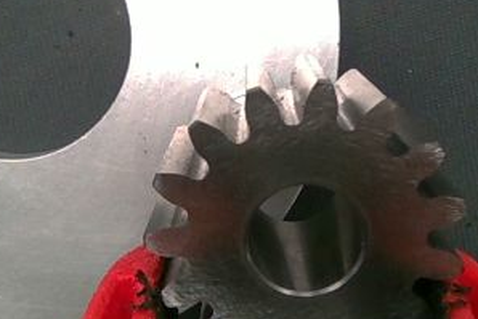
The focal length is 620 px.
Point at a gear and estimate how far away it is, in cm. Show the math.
Position in the image: (352, 223)
Edges: (210, 314), (403, 113)
Size in pixels = √((403 - 210)² + (314 - 113)²) = 279 px
Physical size ≈ 3.6 cm
Depth = focal length · physical size / size in pixels = 620 · 3.6 / 279 = 8.0 cm
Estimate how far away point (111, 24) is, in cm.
13.2
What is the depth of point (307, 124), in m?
0.08
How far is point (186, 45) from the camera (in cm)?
12.3
